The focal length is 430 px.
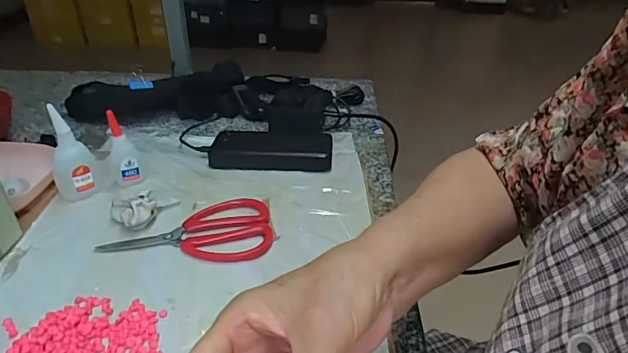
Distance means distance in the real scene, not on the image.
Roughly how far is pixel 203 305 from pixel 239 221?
0.11m

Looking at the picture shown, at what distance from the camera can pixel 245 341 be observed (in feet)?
0.69

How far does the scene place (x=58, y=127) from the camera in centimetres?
46.6

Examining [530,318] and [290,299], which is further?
[530,318]

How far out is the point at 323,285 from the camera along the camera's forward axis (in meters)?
0.21

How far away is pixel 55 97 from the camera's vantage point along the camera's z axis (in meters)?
0.80

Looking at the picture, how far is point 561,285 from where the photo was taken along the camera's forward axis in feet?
0.76

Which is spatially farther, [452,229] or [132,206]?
[132,206]

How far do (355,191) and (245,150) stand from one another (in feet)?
0.49

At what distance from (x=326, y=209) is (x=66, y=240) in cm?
26.8

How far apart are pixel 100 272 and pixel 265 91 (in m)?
0.49

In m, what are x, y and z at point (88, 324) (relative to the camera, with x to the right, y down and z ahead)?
(-0.180, 0.119, 0.346)

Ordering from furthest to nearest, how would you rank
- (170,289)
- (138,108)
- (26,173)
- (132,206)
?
(138,108) > (26,173) > (132,206) > (170,289)

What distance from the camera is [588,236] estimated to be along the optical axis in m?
0.22

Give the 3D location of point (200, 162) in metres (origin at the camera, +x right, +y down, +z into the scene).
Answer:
(-0.151, -0.019, 0.574)

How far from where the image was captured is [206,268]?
40.4cm

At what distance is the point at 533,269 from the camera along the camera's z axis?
0.25 metres

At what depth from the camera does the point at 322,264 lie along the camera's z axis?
22.5cm

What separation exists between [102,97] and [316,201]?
0.45 m

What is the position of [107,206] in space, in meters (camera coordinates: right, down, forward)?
(-0.229, 0.033, 0.480)

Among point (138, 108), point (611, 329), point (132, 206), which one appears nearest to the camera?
point (611, 329)

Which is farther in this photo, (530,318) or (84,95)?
(84,95)

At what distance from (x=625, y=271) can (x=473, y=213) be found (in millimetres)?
125
